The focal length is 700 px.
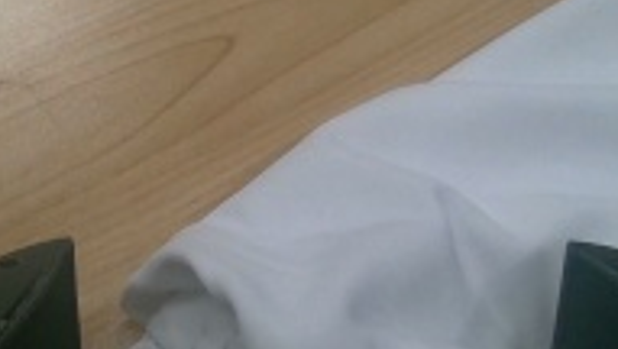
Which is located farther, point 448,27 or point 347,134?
point 448,27

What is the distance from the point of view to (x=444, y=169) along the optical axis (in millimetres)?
107

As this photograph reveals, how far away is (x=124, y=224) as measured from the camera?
0.12m

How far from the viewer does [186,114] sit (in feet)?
0.43

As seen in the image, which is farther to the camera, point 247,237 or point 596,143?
point 596,143

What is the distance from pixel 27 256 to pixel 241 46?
2.82 inches

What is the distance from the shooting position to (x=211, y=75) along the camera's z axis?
13.8cm

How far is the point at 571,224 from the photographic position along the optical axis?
0.331 ft

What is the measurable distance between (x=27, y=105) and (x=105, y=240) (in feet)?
0.11

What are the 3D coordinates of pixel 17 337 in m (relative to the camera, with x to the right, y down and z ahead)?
(-0.030, 0.017, 0.070)

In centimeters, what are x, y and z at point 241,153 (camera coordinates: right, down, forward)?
(-1.2, -0.4, 12.7)

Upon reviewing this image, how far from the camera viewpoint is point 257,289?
0.08 m

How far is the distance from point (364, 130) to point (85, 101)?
56 millimetres

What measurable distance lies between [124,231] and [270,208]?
3.4 cm

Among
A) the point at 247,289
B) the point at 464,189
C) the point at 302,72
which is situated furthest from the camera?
the point at 302,72

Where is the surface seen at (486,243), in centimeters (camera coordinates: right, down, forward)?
(2.4, 1.0, 9.6)

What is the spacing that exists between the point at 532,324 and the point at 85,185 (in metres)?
0.07

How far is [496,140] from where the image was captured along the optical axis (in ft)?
0.37

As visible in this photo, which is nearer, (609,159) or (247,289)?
(247,289)

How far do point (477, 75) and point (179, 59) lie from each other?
56 mm

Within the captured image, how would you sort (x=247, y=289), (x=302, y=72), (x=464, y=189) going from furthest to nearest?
(x=302, y=72) → (x=464, y=189) → (x=247, y=289)

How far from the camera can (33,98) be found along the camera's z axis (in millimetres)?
130

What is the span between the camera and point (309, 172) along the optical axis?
98mm
